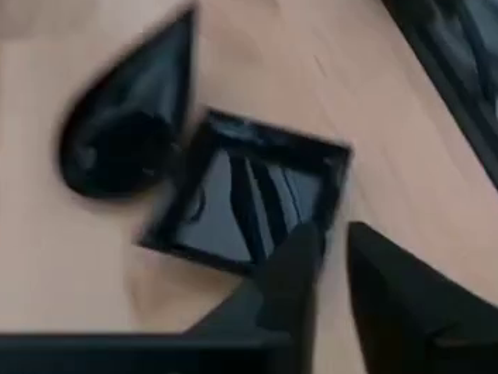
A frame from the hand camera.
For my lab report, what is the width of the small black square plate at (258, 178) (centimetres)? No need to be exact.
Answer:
About 7 cm
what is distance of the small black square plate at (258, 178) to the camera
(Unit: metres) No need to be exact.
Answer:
About 0.19 m
